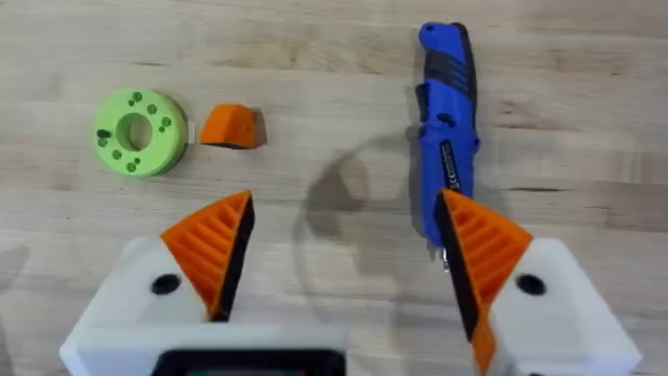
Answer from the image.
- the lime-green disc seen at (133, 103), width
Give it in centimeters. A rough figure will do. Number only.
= 9
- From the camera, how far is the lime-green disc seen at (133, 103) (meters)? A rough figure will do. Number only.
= 0.38
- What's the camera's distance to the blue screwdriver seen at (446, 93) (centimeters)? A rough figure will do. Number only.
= 34
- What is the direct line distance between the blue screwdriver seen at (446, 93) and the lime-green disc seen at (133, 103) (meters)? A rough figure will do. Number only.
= 0.30
